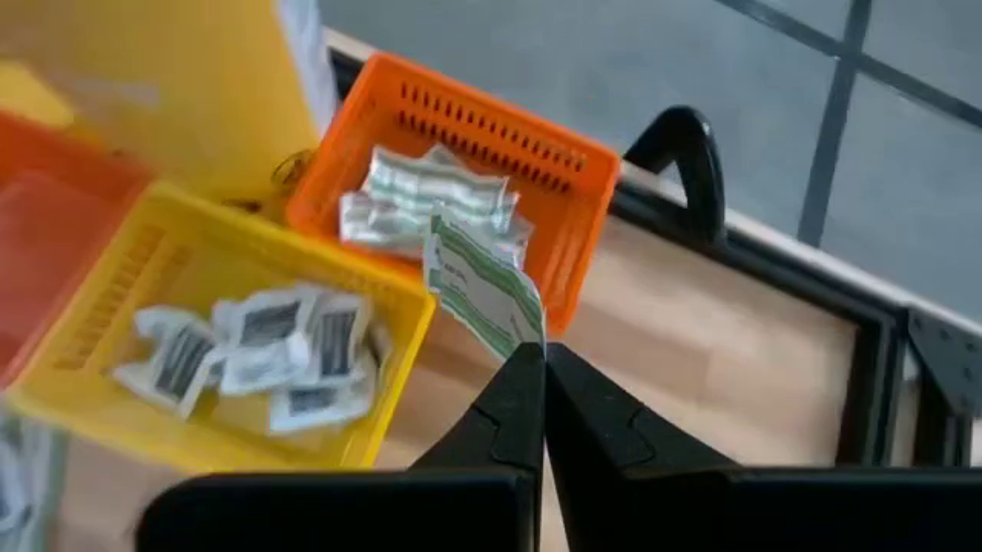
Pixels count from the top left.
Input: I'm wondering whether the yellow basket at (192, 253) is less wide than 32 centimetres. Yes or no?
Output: Yes
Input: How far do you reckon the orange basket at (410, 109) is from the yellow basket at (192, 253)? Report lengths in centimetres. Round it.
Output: 15 centimetres
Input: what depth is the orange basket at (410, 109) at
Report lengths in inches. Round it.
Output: 12 inches
